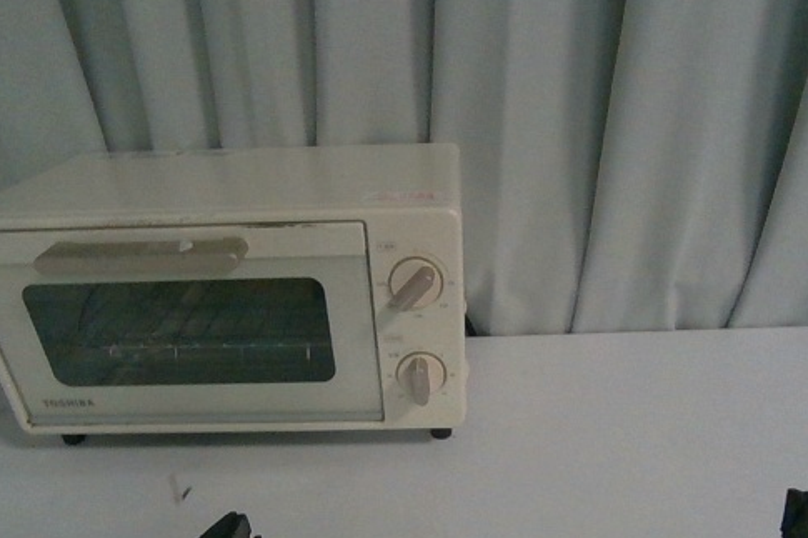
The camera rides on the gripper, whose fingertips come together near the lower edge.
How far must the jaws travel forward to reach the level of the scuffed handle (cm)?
31.4 cm

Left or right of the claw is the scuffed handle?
Left

